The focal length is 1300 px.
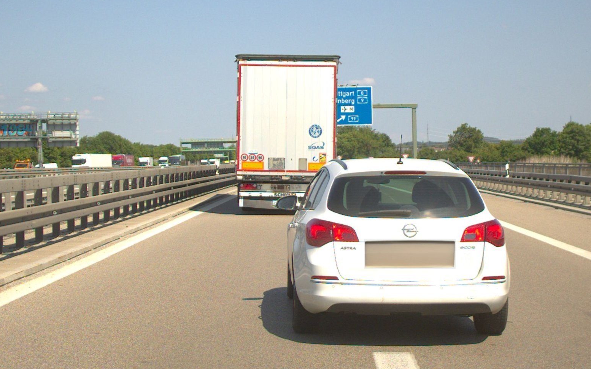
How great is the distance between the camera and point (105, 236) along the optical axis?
2229 centimetres

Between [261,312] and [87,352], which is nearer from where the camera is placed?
[87,352]

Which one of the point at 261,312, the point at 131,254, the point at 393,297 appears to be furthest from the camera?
the point at 131,254

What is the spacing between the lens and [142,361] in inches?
379

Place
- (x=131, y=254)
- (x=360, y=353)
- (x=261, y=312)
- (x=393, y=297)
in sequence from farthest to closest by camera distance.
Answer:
(x=131, y=254)
(x=261, y=312)
(x=360, y=353)
(x=393, y=297)

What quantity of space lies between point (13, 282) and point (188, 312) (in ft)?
10.1

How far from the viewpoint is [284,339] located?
10.7 metres

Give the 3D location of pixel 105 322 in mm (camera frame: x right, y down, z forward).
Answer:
(-1716, 1238, 11753)

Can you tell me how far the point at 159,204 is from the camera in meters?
34.1

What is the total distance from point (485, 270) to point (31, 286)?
22.7 ft

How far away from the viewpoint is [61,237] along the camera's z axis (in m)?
22.0

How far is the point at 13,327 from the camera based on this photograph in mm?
11435

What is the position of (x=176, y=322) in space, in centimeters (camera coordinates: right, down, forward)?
(-108, 124, 1182)

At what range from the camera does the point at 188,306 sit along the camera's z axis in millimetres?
12970

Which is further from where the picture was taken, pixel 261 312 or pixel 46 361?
pixel 261 312

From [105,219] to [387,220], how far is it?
57.6 feet

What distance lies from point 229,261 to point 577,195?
24.2 m

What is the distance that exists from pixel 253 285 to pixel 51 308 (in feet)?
9.87

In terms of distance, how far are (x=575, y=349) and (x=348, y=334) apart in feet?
6.99

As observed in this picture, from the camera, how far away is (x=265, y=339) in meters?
10.8

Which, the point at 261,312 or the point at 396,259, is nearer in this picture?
the point at 396,259

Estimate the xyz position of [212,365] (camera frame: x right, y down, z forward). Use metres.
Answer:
(-0.61, 1.31, 9.53)

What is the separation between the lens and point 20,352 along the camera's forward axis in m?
10.00
